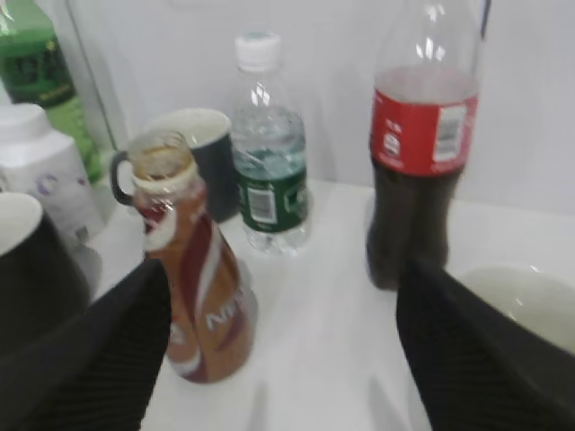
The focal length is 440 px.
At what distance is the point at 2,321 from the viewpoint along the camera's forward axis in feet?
0.89

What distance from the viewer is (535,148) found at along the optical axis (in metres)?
0.37

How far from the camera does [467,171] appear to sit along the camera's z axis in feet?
1.32

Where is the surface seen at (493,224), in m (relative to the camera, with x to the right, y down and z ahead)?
(0.178, 0.023, 0.388)

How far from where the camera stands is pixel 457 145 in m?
0.25

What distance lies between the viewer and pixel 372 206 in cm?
41.9

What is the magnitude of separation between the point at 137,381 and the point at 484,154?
0.36 meters

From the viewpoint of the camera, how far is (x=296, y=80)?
405 mm

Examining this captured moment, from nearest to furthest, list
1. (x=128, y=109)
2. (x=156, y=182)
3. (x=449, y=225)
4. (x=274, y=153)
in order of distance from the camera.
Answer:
(x=156, y=182) → (x=274, y=153) → (x=449, y=225) → (x=128, y=109)

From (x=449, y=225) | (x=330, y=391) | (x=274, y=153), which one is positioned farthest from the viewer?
(x=449, y=225)

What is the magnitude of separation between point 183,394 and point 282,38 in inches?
11.42

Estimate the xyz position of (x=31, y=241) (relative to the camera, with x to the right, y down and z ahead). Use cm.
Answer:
(-16.1, 2.6, 27.7)

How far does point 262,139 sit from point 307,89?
0.365 feet

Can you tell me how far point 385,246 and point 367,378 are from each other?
3.46 inches

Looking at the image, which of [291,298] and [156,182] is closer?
[156,182]

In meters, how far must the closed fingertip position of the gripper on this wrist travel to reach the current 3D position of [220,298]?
0.13

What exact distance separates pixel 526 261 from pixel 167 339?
0.32 m

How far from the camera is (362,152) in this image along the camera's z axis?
0.43m

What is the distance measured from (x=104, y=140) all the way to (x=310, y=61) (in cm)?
29.1

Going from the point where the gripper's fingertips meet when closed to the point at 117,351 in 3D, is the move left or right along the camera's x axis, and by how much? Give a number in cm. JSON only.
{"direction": "left", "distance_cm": 3.3}

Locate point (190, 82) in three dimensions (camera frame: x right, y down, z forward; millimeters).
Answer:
(-100, -118, 447)

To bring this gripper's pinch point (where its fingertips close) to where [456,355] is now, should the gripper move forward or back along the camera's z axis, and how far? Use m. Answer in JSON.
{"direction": "back", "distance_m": 0.036}

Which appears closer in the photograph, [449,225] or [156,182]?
[156,182]

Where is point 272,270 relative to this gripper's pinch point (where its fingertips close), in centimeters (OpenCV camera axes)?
(-1.2, 3.2, 23.1)

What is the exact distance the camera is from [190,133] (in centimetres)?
42.3

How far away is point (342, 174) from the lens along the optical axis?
0.45 m

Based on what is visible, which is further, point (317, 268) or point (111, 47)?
point (111, 47)
